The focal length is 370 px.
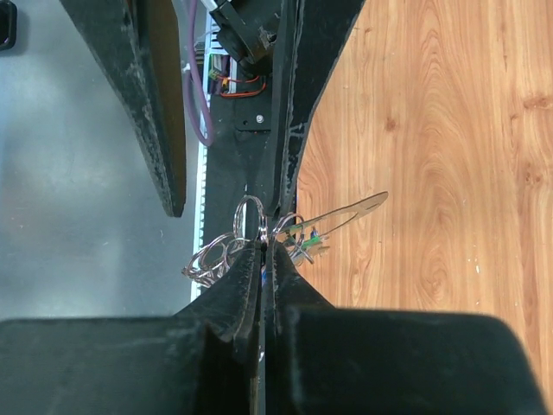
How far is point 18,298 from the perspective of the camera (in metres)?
0.505

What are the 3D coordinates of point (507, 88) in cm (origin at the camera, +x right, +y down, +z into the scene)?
(27.8, -14.3, 45.2)

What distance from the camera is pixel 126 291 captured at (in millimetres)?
485

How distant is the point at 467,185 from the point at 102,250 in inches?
18.68

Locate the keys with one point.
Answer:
[313, 232]

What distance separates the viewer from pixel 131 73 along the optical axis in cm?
8.2

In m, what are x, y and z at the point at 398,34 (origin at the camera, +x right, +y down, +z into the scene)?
(0.156, -0.222, 0.477)

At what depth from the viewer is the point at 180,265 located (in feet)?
1.569

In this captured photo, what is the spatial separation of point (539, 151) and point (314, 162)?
261 mm

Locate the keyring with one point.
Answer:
[250,215]

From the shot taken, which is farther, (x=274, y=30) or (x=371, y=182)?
(x=371, y=182)

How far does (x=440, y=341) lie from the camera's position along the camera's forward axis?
0.033 m

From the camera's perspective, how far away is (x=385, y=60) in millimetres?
475

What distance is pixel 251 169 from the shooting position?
1.572 ft

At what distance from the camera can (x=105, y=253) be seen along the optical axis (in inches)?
19.48

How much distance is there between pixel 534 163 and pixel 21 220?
0.677 m

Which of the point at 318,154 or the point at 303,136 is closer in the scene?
the point at 303,136

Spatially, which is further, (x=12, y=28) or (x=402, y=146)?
(x=12, y=28)

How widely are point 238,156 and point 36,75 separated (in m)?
0.346
